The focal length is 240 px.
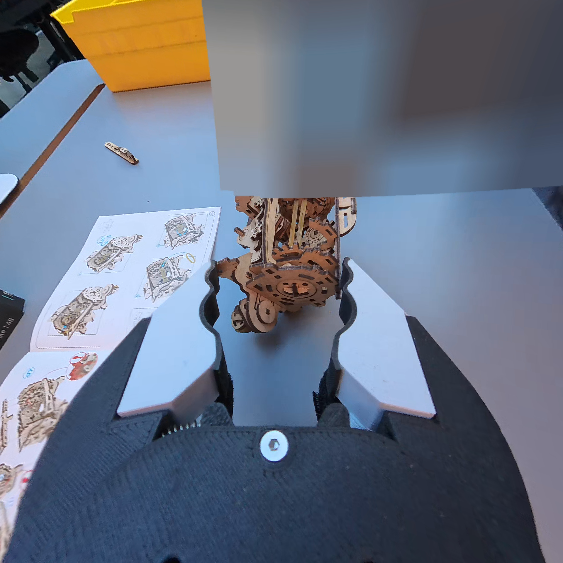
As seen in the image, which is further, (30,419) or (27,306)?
(27,306)

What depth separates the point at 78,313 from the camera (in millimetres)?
201

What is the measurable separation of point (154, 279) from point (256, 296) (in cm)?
12.2

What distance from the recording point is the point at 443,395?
6.3cm

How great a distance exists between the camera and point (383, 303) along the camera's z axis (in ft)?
0.313

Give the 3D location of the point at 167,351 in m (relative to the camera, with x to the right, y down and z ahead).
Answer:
(-0.037, 0.023, 0.076)

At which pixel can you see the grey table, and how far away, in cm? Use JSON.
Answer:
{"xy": [442, 274], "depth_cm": 18.9}

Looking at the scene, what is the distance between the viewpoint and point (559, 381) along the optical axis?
14.6cm

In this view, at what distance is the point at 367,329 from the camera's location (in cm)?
8.4

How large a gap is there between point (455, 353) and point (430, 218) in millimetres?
124

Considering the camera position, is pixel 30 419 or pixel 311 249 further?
pixel 30 419

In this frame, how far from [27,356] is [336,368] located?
25.4cm

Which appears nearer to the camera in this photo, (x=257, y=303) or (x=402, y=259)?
(x=257, y=303)

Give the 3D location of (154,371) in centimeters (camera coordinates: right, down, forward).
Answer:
(-3.8, 2.7, 7.0)

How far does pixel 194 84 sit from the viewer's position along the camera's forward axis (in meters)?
0.416

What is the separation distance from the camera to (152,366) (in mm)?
72

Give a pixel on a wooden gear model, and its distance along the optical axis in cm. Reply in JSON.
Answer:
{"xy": [289, 265], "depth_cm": 12.9}

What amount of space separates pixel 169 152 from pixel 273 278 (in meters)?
0.297

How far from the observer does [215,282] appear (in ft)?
0.398
